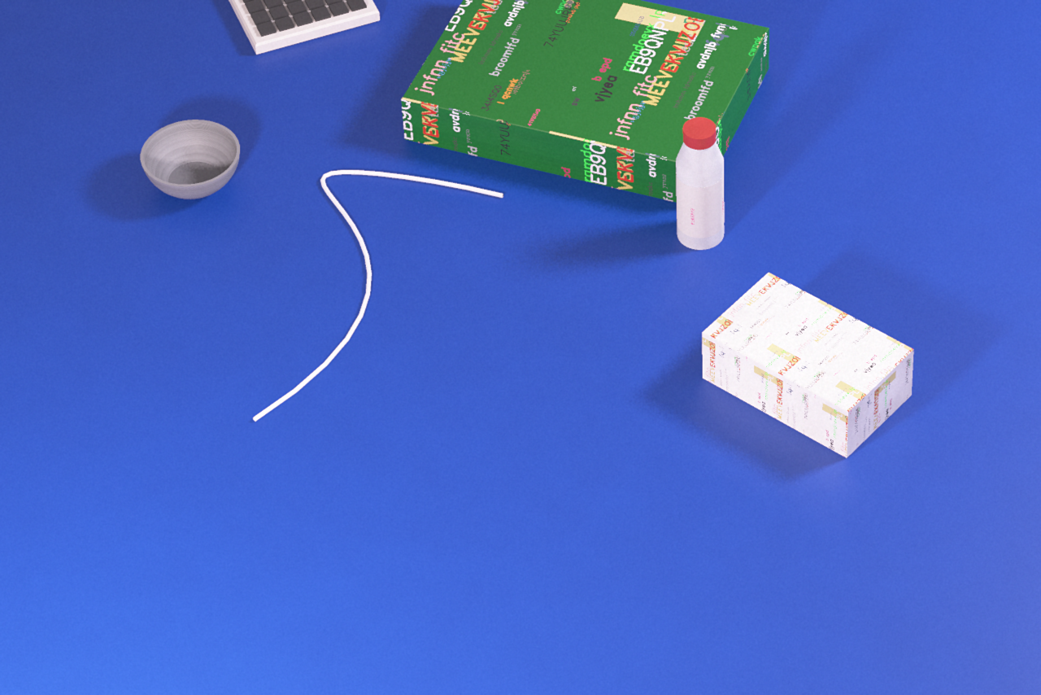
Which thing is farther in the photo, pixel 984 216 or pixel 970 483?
pixel 984 216

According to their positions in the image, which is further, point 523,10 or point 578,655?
point 523,10

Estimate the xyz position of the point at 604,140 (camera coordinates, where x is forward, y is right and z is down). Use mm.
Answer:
(3234, 79, -194)

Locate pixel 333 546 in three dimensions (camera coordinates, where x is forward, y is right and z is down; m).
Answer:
(2.961, -0.160, 0.171)

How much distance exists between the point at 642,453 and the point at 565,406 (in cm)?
9.0

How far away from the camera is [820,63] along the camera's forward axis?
3.378 meters

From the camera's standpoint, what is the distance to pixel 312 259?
321.5 cm

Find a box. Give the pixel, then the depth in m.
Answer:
(807, 364), 3.007 m

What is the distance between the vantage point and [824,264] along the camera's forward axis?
317.9 centimetres

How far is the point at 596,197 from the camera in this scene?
3.257 m

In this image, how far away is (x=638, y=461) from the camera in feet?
9.890

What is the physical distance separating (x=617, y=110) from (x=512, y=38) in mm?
148

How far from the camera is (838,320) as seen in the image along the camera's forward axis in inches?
119.81

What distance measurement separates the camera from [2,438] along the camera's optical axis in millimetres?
3070

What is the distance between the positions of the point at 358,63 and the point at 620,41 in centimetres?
26.9

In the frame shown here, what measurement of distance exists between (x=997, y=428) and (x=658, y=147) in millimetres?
436

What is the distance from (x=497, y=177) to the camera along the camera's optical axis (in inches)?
129.27
